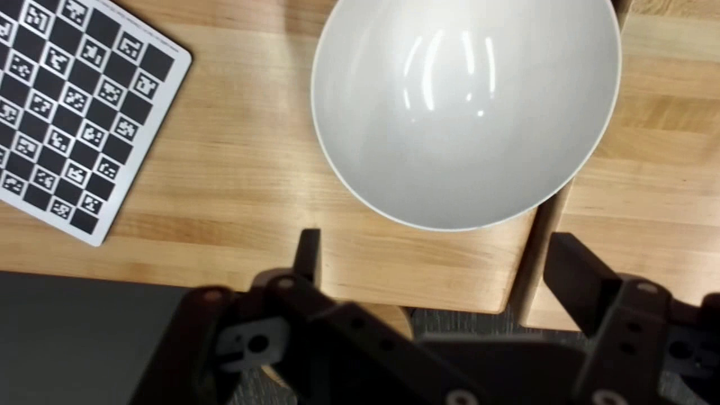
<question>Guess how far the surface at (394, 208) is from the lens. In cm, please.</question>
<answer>Estimated at 27.9 centimetres.</answer>
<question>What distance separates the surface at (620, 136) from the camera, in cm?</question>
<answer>32.5 centimetres from the camera.</answer>
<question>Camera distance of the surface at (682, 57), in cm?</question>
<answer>Somewhere near 29.9 centimetres.</answer>
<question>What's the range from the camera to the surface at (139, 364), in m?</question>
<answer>Close to 0.483 metres.</answer>
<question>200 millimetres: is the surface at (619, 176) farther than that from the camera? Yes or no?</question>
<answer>Yes</answer>
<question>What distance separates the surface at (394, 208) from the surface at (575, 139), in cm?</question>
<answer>roughly 12.4 centimetres</answer>
